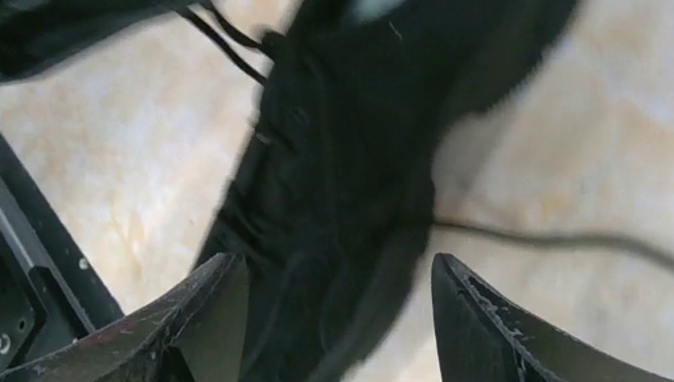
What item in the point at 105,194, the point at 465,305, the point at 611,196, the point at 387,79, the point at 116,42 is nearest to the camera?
the point at 465,305

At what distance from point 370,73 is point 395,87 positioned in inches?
0.48

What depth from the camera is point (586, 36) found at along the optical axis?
25.8cm

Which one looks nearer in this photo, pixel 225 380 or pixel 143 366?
pixel 143 366

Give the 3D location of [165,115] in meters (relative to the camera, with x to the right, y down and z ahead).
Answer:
(-0.118, -0.052, 0.398)

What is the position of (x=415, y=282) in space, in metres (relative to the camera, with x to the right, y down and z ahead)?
(0.038, 0.044, 0.275)

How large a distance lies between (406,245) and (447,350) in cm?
12.7

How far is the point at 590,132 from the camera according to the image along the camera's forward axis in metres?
0.248

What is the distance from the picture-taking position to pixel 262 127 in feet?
0.730

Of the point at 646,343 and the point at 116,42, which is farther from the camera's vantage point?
the point at 116,42

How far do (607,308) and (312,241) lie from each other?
0.403 feet

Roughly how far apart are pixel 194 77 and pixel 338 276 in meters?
0.214

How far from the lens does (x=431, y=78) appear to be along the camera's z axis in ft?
0.715

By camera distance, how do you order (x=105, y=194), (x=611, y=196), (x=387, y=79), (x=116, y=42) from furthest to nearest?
1. (x=116, y=42)
2. (x=105, y=194)
3. (x=611, y=196)
4. (x=387, y=79)

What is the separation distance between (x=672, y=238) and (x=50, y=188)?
424 mm

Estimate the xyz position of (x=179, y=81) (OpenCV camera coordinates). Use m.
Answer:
(-0.109, -0.076, 0.399)

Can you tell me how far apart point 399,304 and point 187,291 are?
17.5 cm

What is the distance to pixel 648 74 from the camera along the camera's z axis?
24.0 cm

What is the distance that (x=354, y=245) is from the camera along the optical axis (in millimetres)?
234

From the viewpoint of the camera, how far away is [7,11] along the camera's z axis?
0.172m

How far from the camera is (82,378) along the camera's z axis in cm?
7.0

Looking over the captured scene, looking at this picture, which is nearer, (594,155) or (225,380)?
(225,380)

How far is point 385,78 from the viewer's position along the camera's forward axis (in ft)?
0.678
